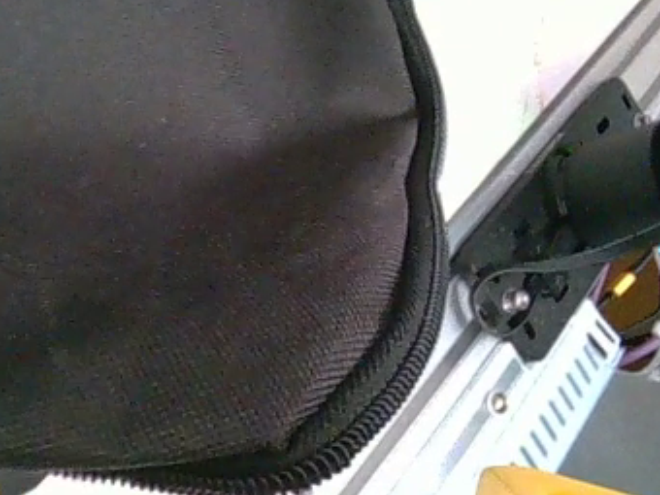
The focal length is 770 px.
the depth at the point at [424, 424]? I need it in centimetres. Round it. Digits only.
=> 35
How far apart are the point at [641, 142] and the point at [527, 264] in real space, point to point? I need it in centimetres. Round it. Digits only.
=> 8
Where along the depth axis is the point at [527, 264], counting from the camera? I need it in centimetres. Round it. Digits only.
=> 39
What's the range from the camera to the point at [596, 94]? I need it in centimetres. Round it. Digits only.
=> 48
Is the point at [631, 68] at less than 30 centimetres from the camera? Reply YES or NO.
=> NO
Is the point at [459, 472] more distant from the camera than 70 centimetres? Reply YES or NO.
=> NO
